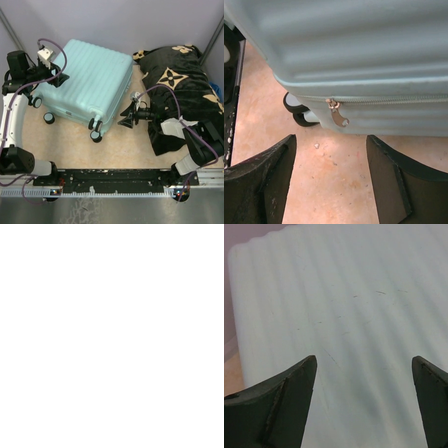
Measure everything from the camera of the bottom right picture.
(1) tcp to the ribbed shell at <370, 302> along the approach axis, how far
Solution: Approximately 122 mm.
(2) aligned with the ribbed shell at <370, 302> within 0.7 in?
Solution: No.
